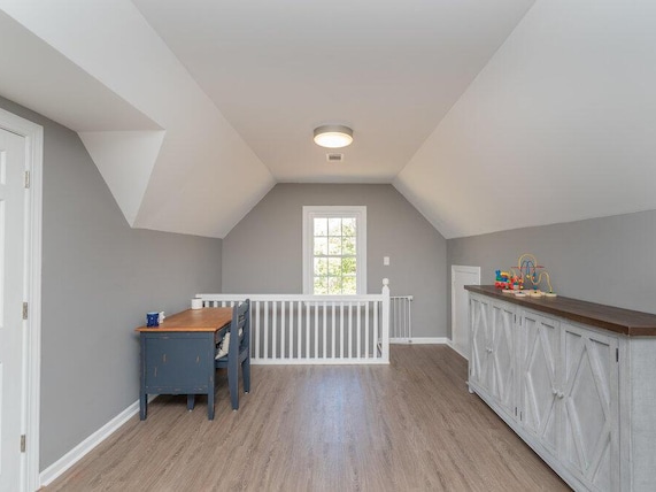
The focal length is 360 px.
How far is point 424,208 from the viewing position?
5.43 meters

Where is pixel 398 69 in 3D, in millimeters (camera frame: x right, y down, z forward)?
(456, -1138, 2324)

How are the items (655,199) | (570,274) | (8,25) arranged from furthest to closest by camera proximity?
(570,274), (655,199), (8,25)

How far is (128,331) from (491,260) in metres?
3.80

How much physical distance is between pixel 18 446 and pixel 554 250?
3.91m

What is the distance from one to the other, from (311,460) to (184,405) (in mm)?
1542

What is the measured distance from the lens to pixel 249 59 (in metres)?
2.24

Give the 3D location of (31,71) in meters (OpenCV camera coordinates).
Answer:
(-1.39, -0.82, 1.76)

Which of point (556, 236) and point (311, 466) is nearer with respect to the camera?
point (311, 466)

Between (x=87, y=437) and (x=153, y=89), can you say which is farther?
(x=87, y=437)

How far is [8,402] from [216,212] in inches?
116

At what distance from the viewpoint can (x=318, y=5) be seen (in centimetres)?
174

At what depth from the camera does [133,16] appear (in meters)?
1.81

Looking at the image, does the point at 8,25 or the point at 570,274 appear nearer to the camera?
the point at 8,25

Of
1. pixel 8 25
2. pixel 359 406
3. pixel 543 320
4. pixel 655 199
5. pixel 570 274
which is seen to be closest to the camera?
pixel 8 25

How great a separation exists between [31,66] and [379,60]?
1.78m

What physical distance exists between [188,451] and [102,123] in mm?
2327

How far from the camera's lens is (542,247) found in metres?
3.13

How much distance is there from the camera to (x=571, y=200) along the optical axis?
2.55m

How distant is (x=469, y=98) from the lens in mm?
2614

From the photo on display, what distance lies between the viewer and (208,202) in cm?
429

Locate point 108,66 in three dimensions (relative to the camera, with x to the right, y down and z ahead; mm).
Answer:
(-1091, -897, 1852)

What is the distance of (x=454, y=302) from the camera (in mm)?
5338
